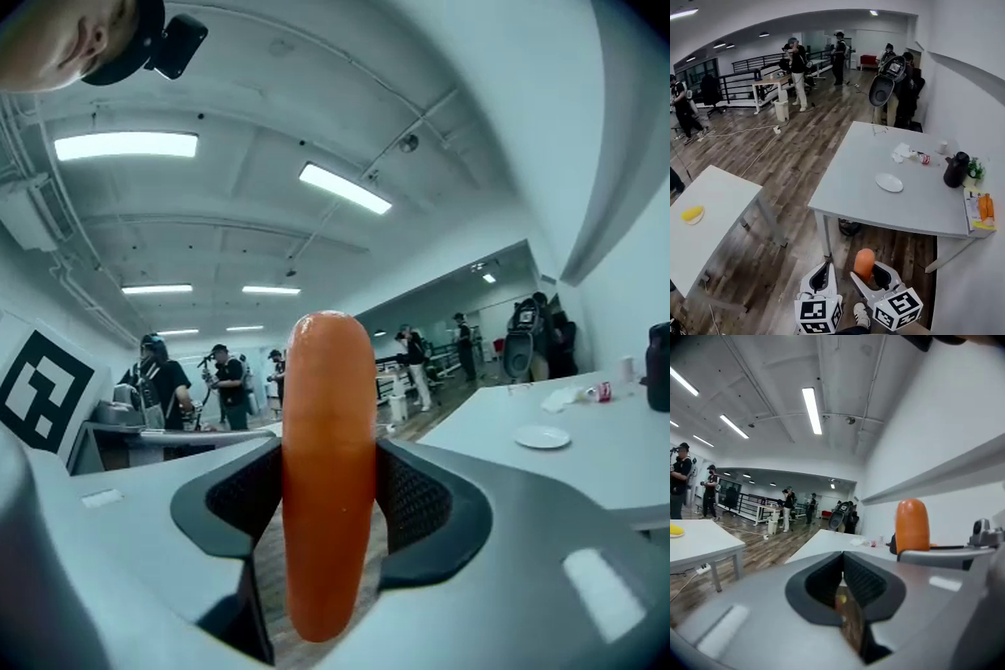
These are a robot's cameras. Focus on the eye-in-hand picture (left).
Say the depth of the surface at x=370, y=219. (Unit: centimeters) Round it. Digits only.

293

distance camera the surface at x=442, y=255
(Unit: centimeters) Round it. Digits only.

265

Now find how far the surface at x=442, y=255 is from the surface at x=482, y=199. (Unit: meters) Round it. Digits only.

1.00

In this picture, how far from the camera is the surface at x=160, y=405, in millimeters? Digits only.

1022

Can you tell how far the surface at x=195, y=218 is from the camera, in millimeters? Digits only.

2057

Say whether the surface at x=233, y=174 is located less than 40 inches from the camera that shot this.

No.

